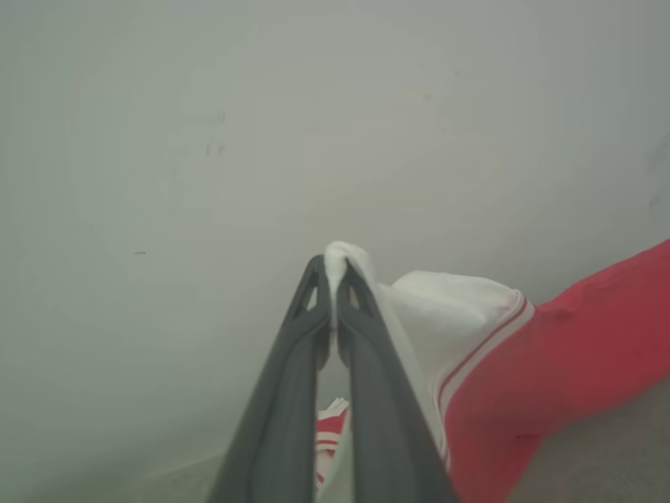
[request] Along the viewing direction, how far away is pixel x=437, y=148?
A. 4.9 inches
B. 2.6 inches
C. 17.2 inches
D. 9.2 inches
[reply] C. 17.2 inches
[request] How far off is pixel x=175, y=297 from whoever took this picture?
A. 17.2 inches
B. 3.8 inches
C. 1.8 inches
D. 8.1 inches
[reply] A. 17.2 inches
[request] how far is it pixel x=572, y=453 to pixel x=175, y=297
A. 8.5 inches
B. 17.3 inches
[reply] B. 17.3 inches
[request] Pixel x=572, y=453 further away than pixel x=447, y=184?
A. Yes
B. No
[reply] B. No
[request] What's the z-distance of pixel x=560, y=99 from the camera?
A. 17.6 inches
B. 36.0 inches
[reply] A. 17.6 inches
[request] Can you estimate how far pixel x=560, y=99 is from pixel x=437, y=148?
A. 27.5 inches
B. 7.7 inches
C. 52.0 inches
D. 14.5 inches
[reply] B. 7.7 inches
[request] I'm wondering how far pixel x=440, y=191 is from pixel x=401, y=218.
A. 2.5 inches
B. 1.2 inches
[reply] A. 2.5 inches
[request] How far does the camera sit from pixel x=440, y=191?
A. 38.2 inches
B. 18.1 inches
[reply] B. 18.1 inches
